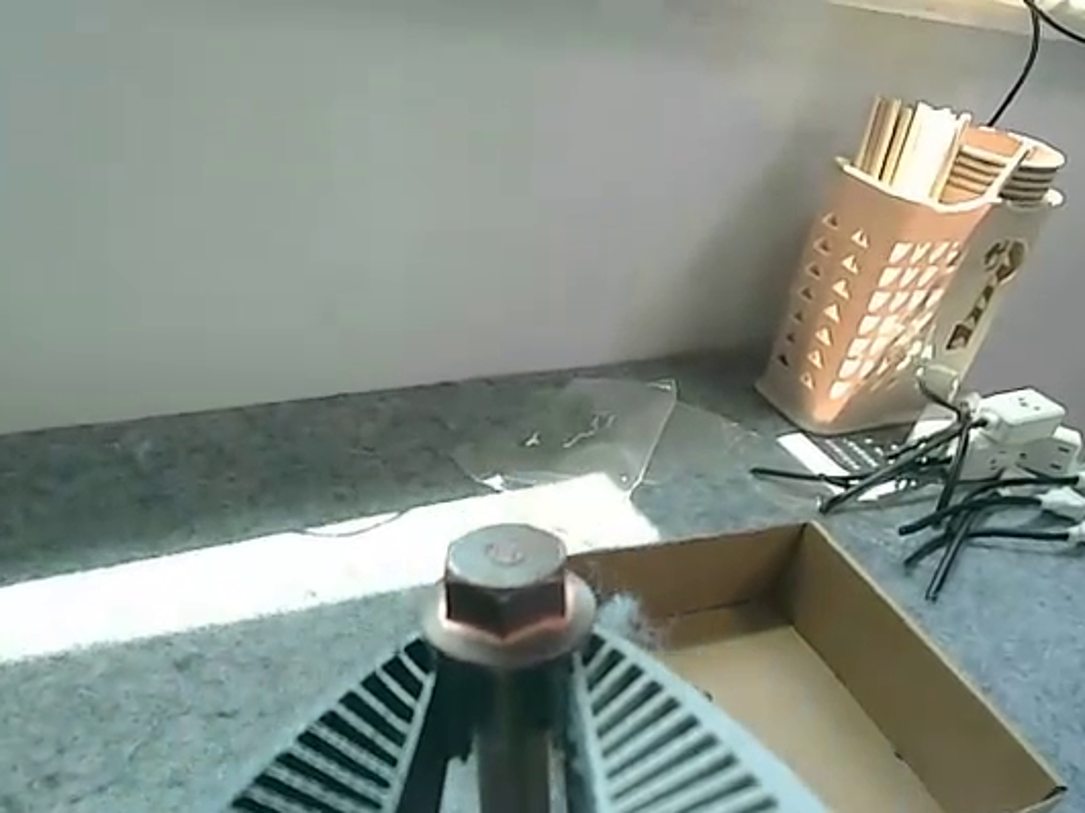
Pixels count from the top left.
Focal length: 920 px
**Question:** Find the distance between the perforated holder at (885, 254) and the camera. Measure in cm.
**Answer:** It's about 53.3 cm away.

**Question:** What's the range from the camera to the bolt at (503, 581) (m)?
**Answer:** It's 0.114 m away.

